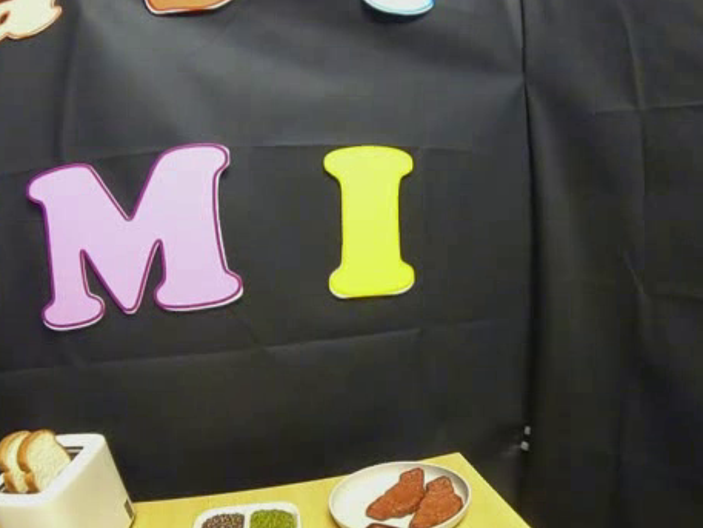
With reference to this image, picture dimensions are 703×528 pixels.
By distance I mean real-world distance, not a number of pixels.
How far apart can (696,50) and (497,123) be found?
0.470 metres

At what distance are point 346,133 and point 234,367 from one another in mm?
520

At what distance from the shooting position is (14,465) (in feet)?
1.491

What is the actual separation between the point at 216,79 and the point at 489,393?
0.895 meters

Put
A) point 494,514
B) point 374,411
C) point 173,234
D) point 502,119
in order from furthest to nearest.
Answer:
point 502,119
point 374,411
point 173,234
point 494,514

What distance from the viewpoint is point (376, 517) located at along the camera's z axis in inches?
22.80

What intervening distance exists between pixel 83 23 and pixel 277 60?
40.7 centimetres

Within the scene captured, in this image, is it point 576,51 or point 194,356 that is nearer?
point 194,356

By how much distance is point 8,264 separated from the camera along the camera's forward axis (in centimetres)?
71.1

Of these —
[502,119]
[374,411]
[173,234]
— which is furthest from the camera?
[502,119]

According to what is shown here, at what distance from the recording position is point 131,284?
778 mm

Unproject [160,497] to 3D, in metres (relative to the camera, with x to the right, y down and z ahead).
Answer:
(-0.367, 0.468, 0.765)

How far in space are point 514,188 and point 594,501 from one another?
77.8cm

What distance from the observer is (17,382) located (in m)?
0.705

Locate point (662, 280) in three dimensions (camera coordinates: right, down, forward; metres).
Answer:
(0.555, 0.014, 0.762)

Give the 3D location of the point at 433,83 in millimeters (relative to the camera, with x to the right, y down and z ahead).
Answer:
(157, -430, 955)

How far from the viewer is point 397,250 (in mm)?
920

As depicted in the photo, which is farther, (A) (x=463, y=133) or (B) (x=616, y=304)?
(A) (x=463, y=133)

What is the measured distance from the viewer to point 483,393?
97.2 centimetres

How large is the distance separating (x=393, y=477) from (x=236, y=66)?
0.849 metres

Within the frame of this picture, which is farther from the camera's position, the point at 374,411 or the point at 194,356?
the point at 374,411

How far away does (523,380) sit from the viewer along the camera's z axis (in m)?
1.005

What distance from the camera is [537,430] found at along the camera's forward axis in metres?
0.975
